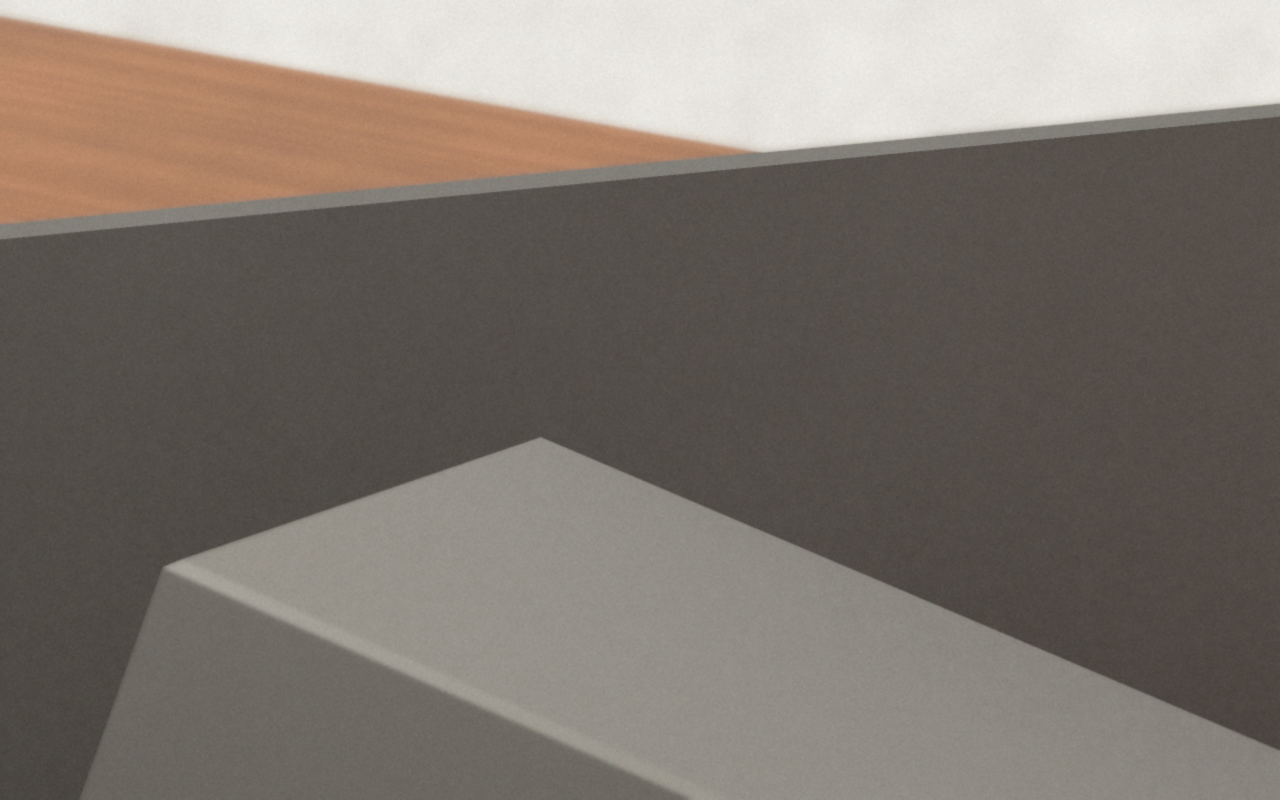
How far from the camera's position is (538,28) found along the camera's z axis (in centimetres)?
286.7

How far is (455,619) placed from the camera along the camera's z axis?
14.13 inches

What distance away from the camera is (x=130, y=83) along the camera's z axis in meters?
1.001

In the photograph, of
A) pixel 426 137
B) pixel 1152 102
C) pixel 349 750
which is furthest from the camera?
pixel 1152 102

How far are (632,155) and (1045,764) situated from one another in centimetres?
57.6

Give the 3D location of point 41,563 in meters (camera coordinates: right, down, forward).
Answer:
(-0.055, 0.015, 0.482)

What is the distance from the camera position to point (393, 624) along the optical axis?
1.153ft

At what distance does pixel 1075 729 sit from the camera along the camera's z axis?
39.5 cm

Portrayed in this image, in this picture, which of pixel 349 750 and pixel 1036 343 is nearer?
pixel 349 750

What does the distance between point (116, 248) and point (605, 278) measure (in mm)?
47

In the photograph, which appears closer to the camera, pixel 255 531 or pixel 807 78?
pixel 255 531

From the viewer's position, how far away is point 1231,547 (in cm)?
52.4

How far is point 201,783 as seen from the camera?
34.8 cm

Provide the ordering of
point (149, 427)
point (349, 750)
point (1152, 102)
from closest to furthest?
point (349, 750)
point (149, 427)
point (1152, 102)

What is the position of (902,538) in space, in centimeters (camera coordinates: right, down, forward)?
(2.6, 1.3, 51.2)

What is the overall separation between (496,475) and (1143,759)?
0.055m

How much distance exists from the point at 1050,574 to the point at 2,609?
10.5cm

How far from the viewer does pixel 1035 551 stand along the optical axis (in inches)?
20.35

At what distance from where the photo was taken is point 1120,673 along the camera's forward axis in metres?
0.524

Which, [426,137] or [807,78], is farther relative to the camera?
[807,78]

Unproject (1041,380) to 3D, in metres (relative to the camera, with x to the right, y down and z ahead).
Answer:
(0.039, -0.002, 0.512)

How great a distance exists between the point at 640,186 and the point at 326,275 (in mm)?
31
